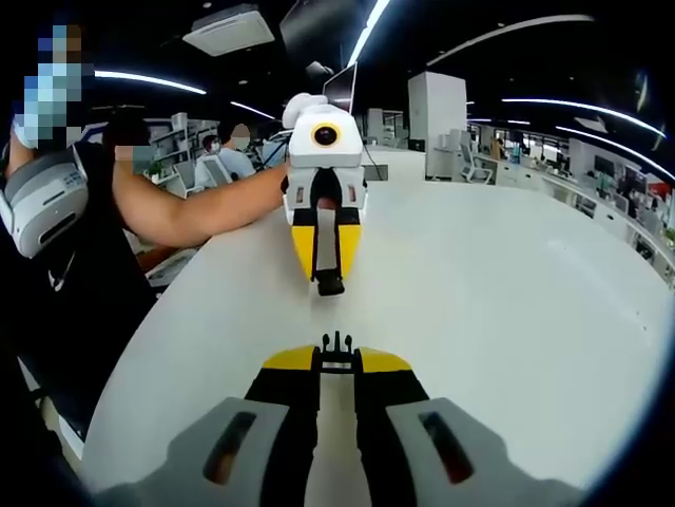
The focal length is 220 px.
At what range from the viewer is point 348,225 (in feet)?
0.67

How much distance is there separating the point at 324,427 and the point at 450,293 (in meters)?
0.16

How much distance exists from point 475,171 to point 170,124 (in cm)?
662.8

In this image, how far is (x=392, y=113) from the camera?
15.745ft

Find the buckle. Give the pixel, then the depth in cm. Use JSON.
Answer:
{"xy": [336, 344], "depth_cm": 14.2}

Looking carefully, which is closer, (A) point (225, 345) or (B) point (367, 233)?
(A) point (225, 345)

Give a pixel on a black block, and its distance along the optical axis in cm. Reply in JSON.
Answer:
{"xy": [330, 283], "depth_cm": 18.0}

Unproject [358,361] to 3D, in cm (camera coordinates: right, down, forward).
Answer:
(1.0, 5.3, 9.7)

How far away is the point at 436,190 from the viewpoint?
1.760 ft

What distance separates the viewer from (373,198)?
18.96 inches

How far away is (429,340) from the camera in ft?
0.48

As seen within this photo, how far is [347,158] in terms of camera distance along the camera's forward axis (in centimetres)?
21.3

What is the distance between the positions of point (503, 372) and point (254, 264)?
27.5 cm

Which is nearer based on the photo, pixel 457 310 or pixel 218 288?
pixel 457 310

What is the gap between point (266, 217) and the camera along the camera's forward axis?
41.5cm

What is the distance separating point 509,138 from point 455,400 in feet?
18.24

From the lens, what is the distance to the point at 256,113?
4.91 m

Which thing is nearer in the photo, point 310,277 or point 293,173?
point 310,277

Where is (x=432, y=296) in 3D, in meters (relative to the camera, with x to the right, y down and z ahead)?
(0.089, 0.041, 0.188)
